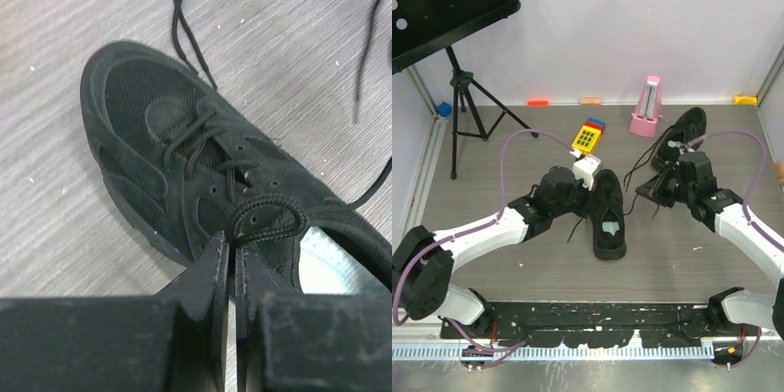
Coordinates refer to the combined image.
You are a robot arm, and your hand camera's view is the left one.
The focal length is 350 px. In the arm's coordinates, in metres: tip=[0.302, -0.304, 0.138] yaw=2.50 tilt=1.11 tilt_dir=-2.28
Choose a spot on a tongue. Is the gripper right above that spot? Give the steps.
Tongue: at (168, 119)
Where the gripper would land: (210, 257)
Gap right in the picture ≈ -0.031 m
Gap up in the picture ≈ 0.077 m
Picture right, in the arm's axes = (cos(yaw), sin(yaw)) = (cos(2.50), sin(2.50)) = (-0.801, 0.598)
Picture up, in the arm's axes = (-sin(yaw), cos(yaw)) = (-0.598, -0.801)
Move = gap right × picture right + gap up × picture up = -0.031 × (-0.801, 0.598) + 0.077 × (-0.598, -0.801) = (-0.021, -0.080) m
New position = tip + move = (0.302, -0.304) + (-0.021, -0.080) = (0.281, -0.384) m
Distance to move = √((-0.021)² + (-0.080)²) = 0.083 m
Lined up (within 0.02 m)? 0.083 ≥ 0.02, so no
